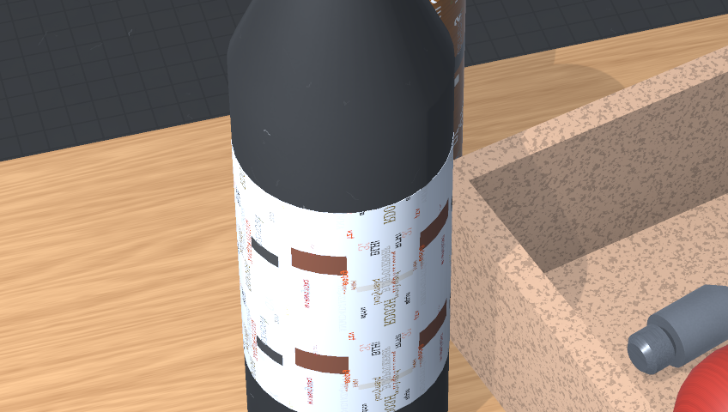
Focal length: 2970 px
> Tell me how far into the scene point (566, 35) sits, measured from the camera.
102.4 inches
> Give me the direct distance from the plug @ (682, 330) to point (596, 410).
3.5 inches
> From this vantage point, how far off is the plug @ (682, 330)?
44.0 inches
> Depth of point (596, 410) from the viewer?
41.0 inches
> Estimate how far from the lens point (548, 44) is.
102.1 inches
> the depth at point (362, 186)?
38.6 inches
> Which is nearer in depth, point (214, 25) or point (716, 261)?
point (716, 261)
